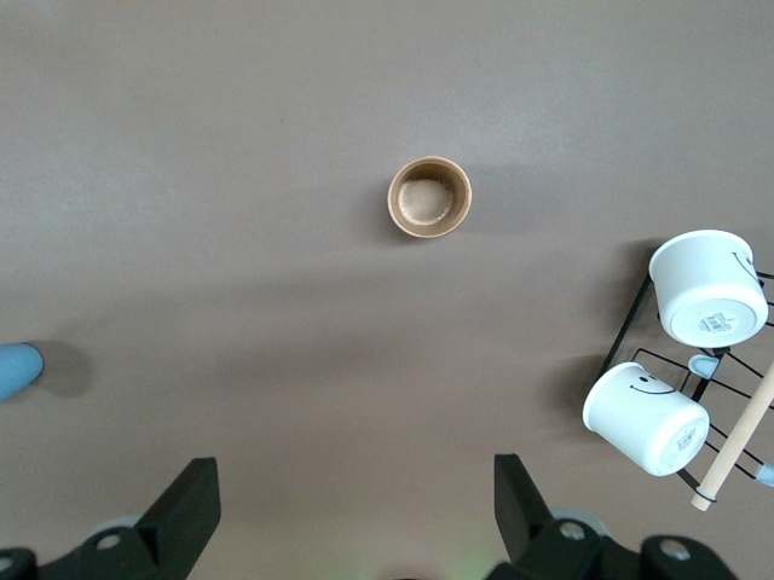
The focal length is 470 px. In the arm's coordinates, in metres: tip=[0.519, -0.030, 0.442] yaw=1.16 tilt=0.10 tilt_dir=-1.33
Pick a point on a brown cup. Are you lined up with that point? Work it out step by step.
Brown cup: pixel (428, 193)
Going straight down, the gripper lands at: (405, 277)
Gap right in the image ~ 0.028 m
Gap up in the image ~ 0.104 m
Image right, in the arm's axes = (cos(yaw), sin(yaw)) = (cos(1.16), sin(1.16)) = (0.399, 0.917)
Image up, in the arm's axes = (-sin(yaw), cos(yaw)) = (-0.917, 0.399)
Move = gap right * image right + gap up * image up = 0.028 * (0.399, 0.917) + 0.104 * (-0.917, 0.399) = (-0.084, 0.067) m
Target = tip + move = (0.519, -0.030) + (-0.084, 0.067) = (0.435, 0.037) m
Length of the move = sqrt((-0.084)**2 + 0.067**2) = 0.107 m
Lined up (within 0.02 m)? 0.107 >= 0.02, so no
